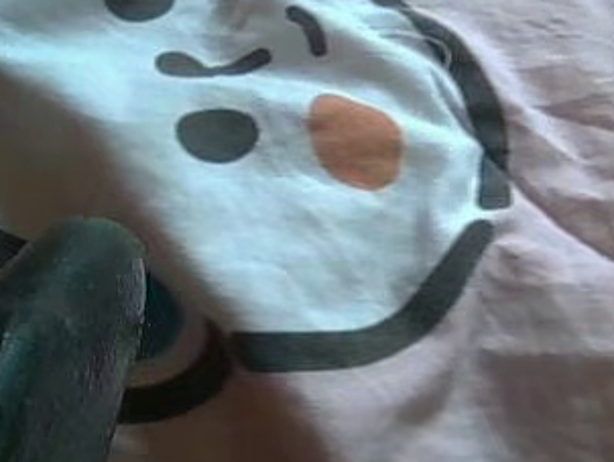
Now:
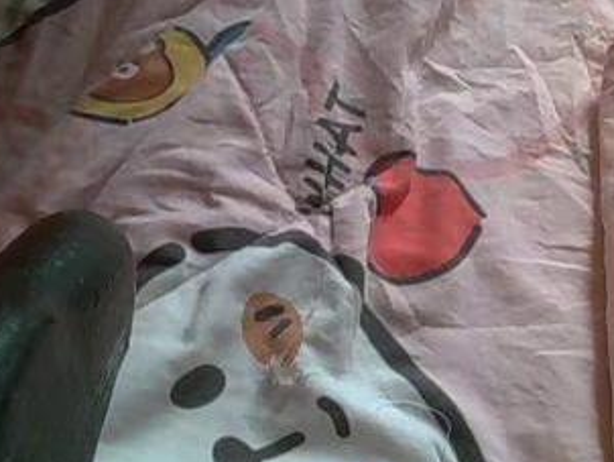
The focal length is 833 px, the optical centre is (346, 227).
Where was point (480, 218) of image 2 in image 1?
out of view
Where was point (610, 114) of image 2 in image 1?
out of view
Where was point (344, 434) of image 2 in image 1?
[319, 52]
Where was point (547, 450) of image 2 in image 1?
[568, 81]
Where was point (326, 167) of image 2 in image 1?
out of view
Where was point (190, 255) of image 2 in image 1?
out of view
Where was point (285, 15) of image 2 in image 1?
out of view
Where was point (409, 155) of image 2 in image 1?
out of view
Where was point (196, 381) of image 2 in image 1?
out of view
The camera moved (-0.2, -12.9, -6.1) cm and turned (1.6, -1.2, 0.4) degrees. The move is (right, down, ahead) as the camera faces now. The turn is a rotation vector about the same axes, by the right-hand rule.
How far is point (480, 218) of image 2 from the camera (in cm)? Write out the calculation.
In image 1: out of view, so can't triangulate
Estimated depth ~ 39.2 cm
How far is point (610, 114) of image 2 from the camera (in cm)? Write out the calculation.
In image 1: out of view, so can't triangulate
Estimated depth ~ 41.0 cm
